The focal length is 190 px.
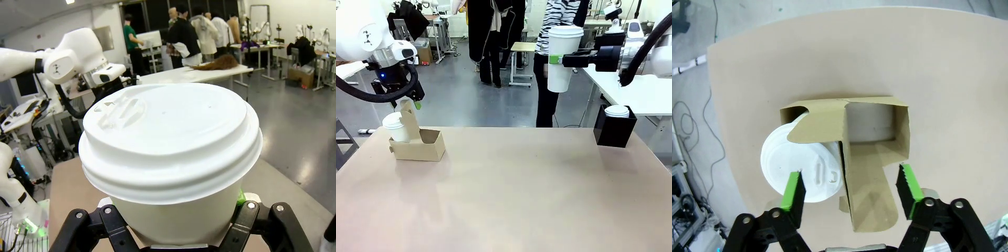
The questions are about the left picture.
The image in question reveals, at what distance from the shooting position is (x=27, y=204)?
24.44 inches

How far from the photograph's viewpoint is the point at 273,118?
251.2 cm

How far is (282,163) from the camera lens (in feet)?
5.687

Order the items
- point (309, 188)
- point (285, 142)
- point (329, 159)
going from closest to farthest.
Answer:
point (309, 188), point (329, 159), point (285, 142)

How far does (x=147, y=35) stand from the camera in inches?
181.27

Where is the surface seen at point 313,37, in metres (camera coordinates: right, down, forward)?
(3.606, -2.311, 3.321)

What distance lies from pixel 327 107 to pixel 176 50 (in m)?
2.924

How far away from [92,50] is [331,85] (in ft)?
16.089

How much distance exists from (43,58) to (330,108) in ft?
12.591

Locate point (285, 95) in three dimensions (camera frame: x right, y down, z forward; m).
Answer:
(2.241, -0.658, 3.150)

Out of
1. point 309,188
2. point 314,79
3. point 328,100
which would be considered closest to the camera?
point 309,188

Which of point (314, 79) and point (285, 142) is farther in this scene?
point (314, 79)

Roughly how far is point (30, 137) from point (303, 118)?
3776 millimetres

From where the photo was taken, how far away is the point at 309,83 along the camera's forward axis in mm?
3303

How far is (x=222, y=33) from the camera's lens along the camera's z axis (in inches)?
155.96

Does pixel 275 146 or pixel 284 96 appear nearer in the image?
pixel 275 146

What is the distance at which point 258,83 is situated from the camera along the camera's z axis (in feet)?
12.525

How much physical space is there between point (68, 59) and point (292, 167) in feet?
6.713

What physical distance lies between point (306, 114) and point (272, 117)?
67.3 cm

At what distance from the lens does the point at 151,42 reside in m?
4.751

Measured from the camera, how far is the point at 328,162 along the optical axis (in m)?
1.551

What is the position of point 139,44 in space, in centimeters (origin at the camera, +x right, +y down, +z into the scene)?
(-67.9, -201.5, 415.7)

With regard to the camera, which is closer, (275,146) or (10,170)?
(10,170)
